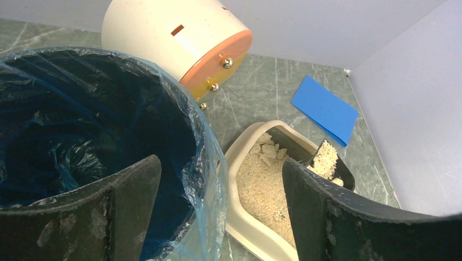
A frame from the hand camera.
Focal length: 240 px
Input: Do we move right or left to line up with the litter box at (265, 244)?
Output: right
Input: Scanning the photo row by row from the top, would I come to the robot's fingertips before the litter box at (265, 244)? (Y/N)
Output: Y
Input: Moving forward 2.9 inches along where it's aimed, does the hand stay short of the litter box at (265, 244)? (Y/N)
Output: N
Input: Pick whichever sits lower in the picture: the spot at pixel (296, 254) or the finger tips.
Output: the spot at pixel (296, 254)
